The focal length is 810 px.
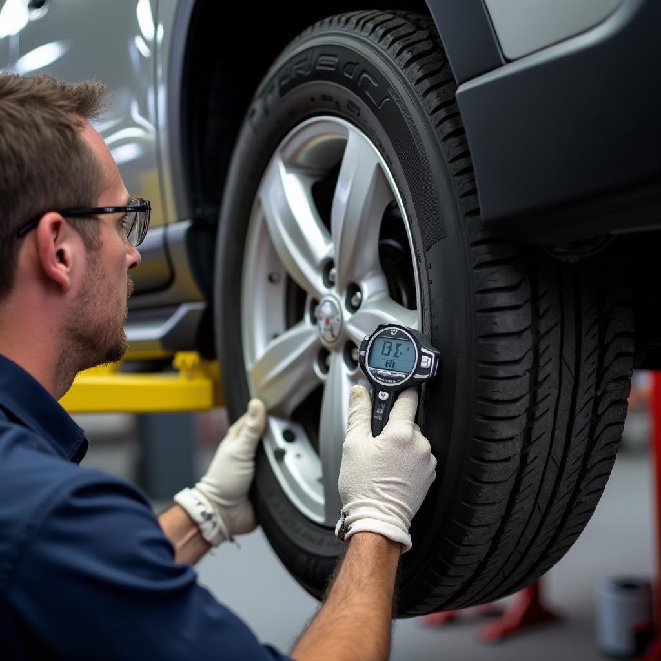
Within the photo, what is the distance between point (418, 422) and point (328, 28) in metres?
0.60

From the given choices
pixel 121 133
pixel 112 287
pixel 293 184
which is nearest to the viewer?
pixel 112 287

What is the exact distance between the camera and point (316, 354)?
4.36 feet

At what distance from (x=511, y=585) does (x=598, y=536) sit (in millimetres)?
3858

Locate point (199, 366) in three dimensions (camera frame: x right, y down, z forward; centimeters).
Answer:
(-28, 8, 171)

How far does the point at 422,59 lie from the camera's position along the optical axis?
1.04 meters

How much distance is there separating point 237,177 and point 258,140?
3.6 inches

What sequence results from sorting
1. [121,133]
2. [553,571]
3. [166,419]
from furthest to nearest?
[166,419]
[553,571]
[121,133]

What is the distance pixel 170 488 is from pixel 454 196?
18.6 feet

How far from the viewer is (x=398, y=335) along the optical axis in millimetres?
1024

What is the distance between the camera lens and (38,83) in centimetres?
93

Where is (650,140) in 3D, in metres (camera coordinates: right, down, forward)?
(0.29, -0.17, 0.72)

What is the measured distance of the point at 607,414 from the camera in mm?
1027

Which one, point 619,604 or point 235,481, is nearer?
point 235,481

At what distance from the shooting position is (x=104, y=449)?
883cm

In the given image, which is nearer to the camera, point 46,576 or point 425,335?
point 46,576

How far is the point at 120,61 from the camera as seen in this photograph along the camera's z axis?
161 cm

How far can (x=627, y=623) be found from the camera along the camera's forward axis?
306 centimetres

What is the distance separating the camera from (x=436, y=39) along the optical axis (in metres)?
1.08

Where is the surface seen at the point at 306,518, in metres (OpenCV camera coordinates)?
(-0.04, 0.31, 1.33)

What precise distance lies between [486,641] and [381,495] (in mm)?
2608

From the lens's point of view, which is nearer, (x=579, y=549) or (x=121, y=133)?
(x=121, y=133)

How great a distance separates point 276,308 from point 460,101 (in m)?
0.69
